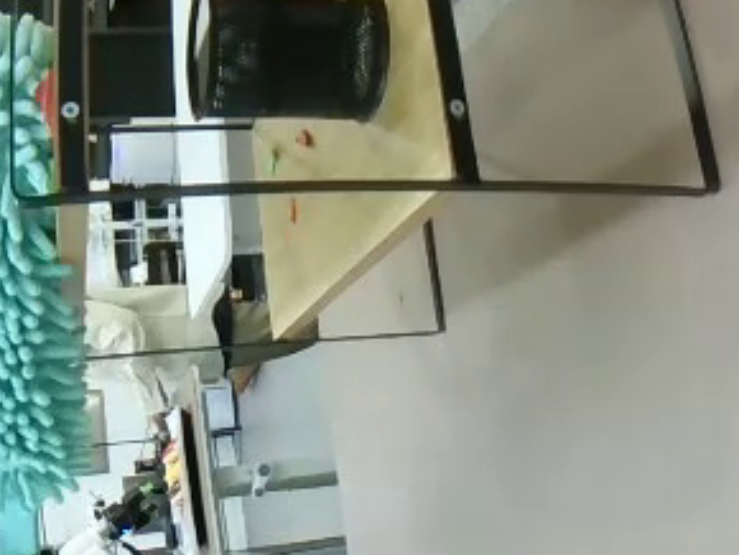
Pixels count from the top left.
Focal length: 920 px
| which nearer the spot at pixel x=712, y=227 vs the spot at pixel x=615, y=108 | The spot at pixel x=712, y=227 |
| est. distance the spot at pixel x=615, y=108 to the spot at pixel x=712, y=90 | 10 centimetres |
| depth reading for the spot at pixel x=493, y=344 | 76 centimetres |
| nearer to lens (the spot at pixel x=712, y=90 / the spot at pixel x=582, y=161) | The spot at pixel x=712, y=90 |
